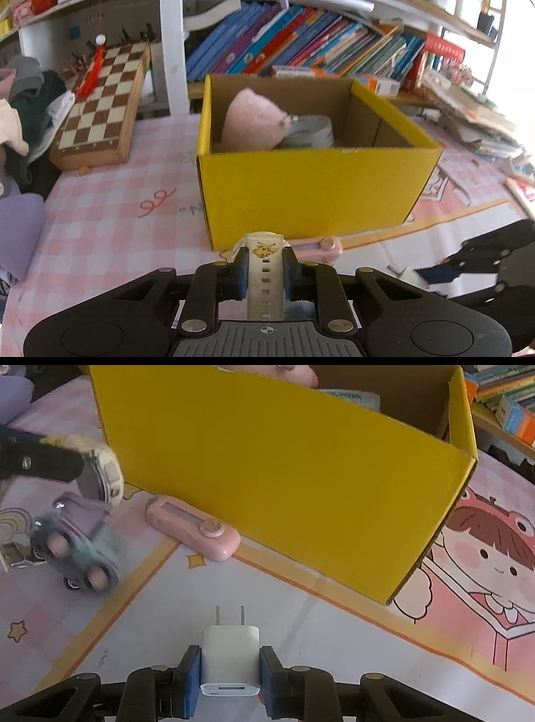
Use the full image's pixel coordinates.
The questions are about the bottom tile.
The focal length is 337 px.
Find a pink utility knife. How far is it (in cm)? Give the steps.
Location: (194, 531)
Edge pixels: (183, 544), (200, 509)
Size in pixels = √((200 - 183)² + (544 - 509)²) = 39 px
Actual size ≈ 2.6 cm
Depth = focal length · actual size / size in pixels = 337 · 2.6 / 39 = 22.5 cm
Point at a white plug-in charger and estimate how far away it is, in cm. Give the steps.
Location: (231, 657)
Edge pixels: (201, 651), (259, 651)
Size in pixels = 259 - 201 = 58 px
Actual size ≈ 2.4 cm
Depth = focal length · actual size / size in pixels = 337 · 2.4 / 58 = 13.9 cm
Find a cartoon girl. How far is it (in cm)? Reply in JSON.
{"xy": [509, 562], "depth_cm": 22.6}
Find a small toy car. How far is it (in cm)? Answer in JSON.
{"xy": [82, 544], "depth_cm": 17.0}
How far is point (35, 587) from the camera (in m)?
0.207
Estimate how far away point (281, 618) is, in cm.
19.7
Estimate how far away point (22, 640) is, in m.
0.183
